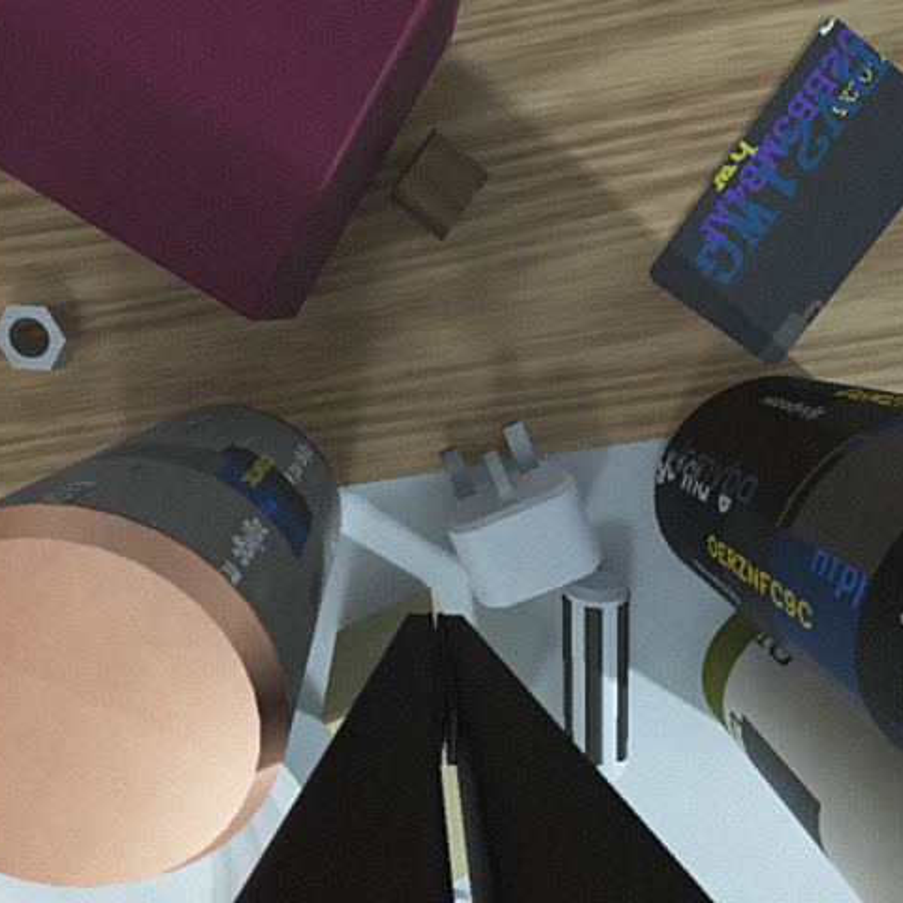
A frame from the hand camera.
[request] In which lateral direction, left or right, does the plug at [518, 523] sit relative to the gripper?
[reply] right
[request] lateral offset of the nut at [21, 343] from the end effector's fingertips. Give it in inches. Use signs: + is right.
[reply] -5.0
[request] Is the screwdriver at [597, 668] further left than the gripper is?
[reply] No
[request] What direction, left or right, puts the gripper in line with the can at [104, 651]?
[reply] left
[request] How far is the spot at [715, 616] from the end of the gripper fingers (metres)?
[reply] 0.131
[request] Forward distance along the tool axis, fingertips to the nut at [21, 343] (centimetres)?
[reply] 5.9
